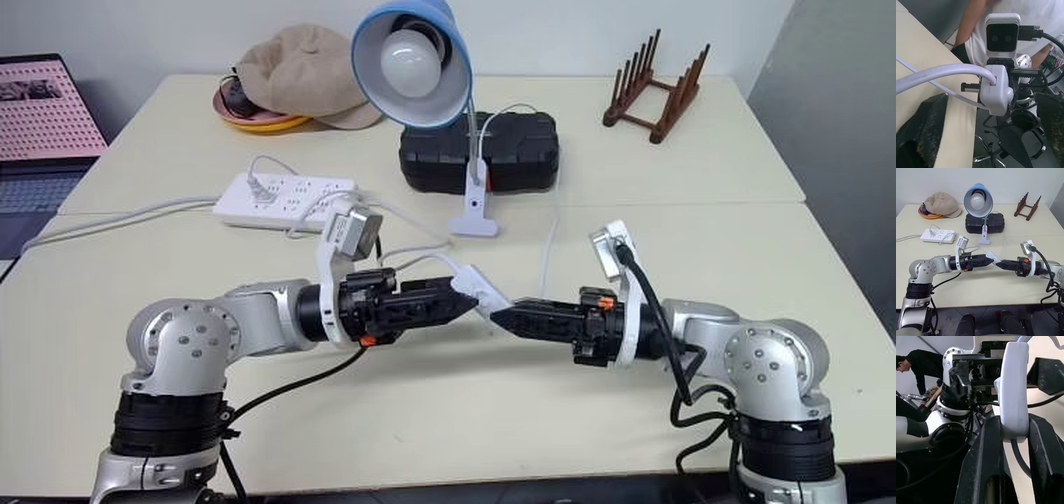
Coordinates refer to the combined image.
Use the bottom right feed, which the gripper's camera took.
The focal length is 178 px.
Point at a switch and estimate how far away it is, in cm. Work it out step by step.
Pixel: (1014, 386)
Endpoints: (999, 390), (1026, 390)
Apparent size = 1026 − 999 = 27 px
Physical size ≈ 1.4 cm
Distance from the camera = focal length × physical size / apparent size = 178 × 1.4 / 27 = 9.2 cm
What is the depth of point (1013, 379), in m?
0.094
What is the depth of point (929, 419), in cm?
36.4
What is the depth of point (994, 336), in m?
0.181
